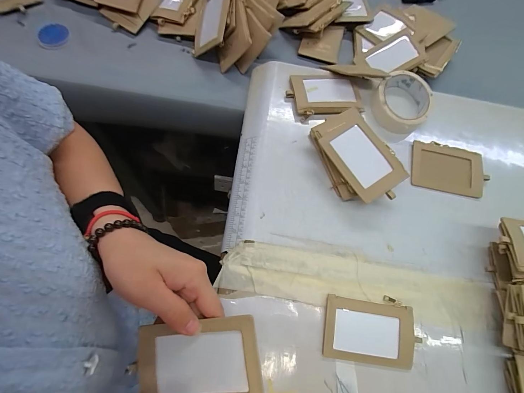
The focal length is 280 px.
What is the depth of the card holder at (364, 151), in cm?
37.9
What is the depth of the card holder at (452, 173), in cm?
42.0
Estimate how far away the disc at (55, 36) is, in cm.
46.0
